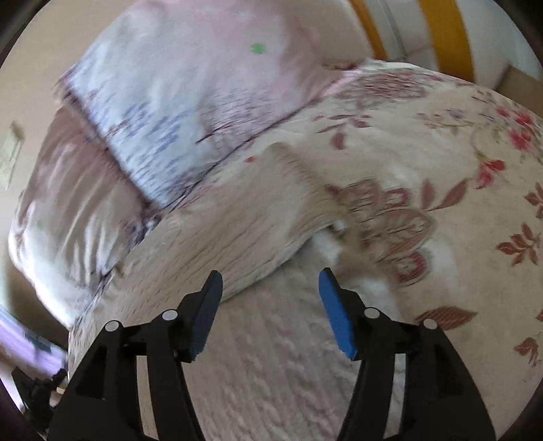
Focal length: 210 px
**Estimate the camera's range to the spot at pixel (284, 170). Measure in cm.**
20.0 cm

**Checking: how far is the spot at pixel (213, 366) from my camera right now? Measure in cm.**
12.7 cm

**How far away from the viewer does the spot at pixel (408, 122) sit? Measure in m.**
0.182 m

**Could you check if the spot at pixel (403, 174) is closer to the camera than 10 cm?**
No

